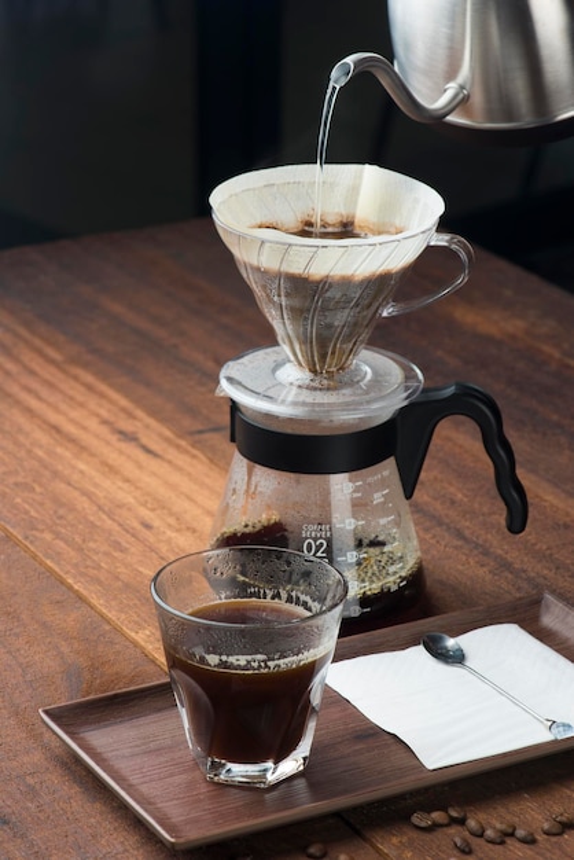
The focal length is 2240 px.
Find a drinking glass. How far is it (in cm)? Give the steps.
Location: (247, 655)
Edges: (247, 548), (250, 785)
Size in pixels = √((250 - 247)² + (785 - 548)²) = 237 px
True size ≈ 10.8 cm
Depth = focal length · true size / size in pixels = 2240 · 10.8 / 237 = 102.1 cm
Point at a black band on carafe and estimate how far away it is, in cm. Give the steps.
Location: (312, 447)
Edges: (231, 440), (393, 452)
Size in pixels = √((393 - 231)² + (452 - 440)²) = 162 px
True size ≈ 8.4 cm
Depth = focal length · true size / size in pixels = 2240 · 8.4 / 162 = 116.1 cm
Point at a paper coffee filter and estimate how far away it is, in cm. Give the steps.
Location: (339, 202)
Edges: (213, 213), (438, 219)
Size in pixels = √((438 - 213)² + (219 - 213)²) = 225 px
True size ≈ 11.8 cm
Depth = focal length · true size / size in pixels = 2240 · 11.8 / 225 = 117.5 cm
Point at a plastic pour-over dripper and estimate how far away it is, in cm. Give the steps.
Location: (326, 267)
Edges: (224, 242), (468, 264)
Size in pixels = √((468 - 224)² + (264 - 242)²) = 245 px
True size ≈ 12.6 cm
Depth = focal length · true size / size in pixels = 2240 · 12.6 / 245 = 115.2 cm
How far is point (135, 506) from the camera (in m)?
1.320
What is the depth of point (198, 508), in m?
1.316
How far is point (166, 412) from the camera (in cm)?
146.8
